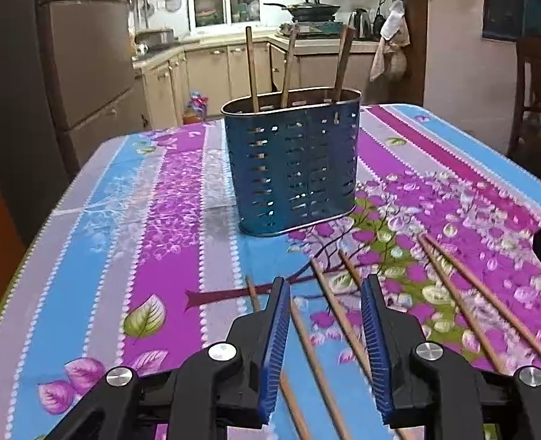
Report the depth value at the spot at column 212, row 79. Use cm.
About 300.9 cm from the camera.

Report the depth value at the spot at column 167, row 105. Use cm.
About 211.4 cm from the camera.

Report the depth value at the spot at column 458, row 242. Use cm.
About 34.6 cm from the camera.

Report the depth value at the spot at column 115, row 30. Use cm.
About 100.9 cm from the camera.

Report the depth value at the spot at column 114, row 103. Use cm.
About 105.8 cm from the camera.

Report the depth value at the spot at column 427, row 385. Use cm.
About 6.9 cm from the camera.

